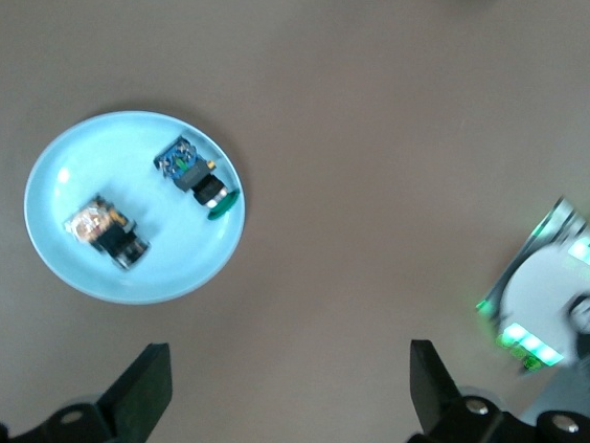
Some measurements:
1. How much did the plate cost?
Can't tell from the photo.
2. Find the gripper displacement, left-right and up-down in the camera view, that aligns it with the spot at (108, 233).
Left by 6.9 inches and up by 0.5 inches
3. As viewed from the wrist camera, by how much is the blue plate at (64, 160) above or below the gripper's line?
Up by 3.0 inches
4. Which way is the blue plate at (64, 160) from the gripper, left or right?
Left
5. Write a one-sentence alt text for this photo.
A light blue plate with two small electronic-looking parts sits on a grey-brown surface, with black gripper fingers below and a green-lit device at the right.
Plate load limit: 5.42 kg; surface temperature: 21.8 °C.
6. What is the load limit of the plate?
5.42 kg
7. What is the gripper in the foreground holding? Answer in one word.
Nothing
